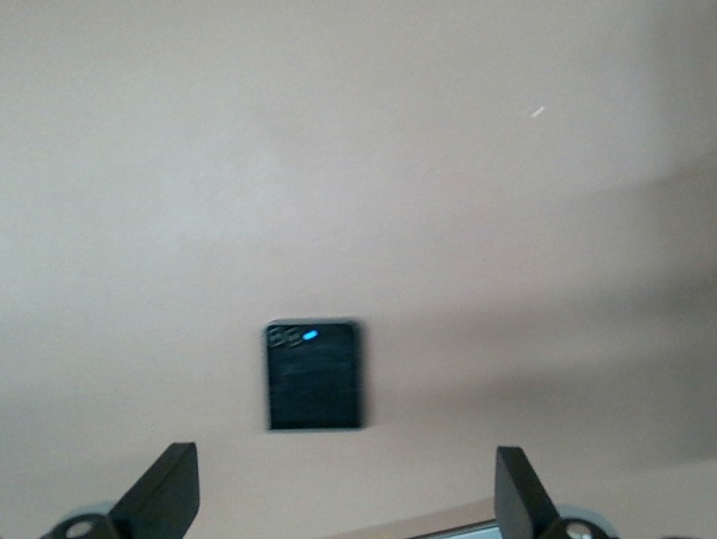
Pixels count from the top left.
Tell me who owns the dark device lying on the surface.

I can't tell from the photo who owns it.

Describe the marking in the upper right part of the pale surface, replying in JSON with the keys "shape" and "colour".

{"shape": "short slanted streak", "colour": "white"}

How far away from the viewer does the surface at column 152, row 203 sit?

Maybe 0.392 m.

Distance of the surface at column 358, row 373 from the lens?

The depth is 0.382 m.

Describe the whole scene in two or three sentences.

A dark, squarish device that looks like a folded phone lies on a plain, pale greyish-beige surface. Two black gripper fingers reach in from the bottom left and bottom right, and soft shadows fall across the right side. Part of a pale blue object with a dark edge shows at the bottom, near the right finger.

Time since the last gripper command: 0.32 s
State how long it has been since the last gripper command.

0.32 s

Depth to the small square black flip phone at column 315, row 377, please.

Approximately 0.385 m.

